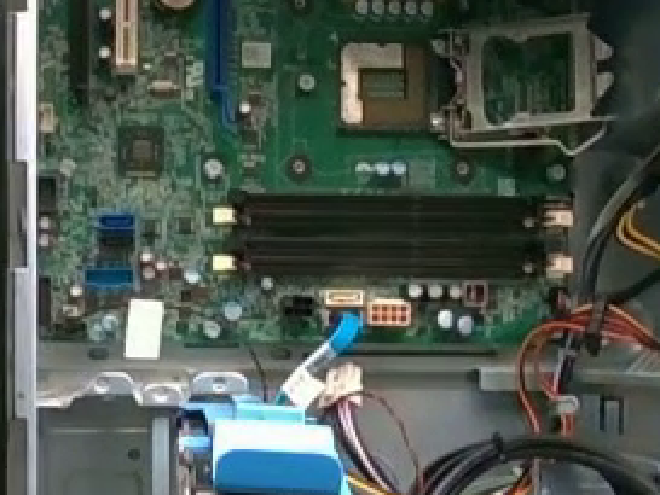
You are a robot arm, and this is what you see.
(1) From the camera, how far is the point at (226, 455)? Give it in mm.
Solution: Maybe 119 millimeters.
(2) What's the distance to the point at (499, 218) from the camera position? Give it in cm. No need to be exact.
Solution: Depth: 45 centimeters.
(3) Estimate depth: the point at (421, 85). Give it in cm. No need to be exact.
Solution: Roughly 45 centimeters.
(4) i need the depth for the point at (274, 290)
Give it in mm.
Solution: Estimated at 432 millimeters.
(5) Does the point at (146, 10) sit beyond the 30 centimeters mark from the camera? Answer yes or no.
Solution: Yes.
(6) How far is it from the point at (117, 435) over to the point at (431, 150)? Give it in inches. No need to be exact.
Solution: Straight line: 8 inches.
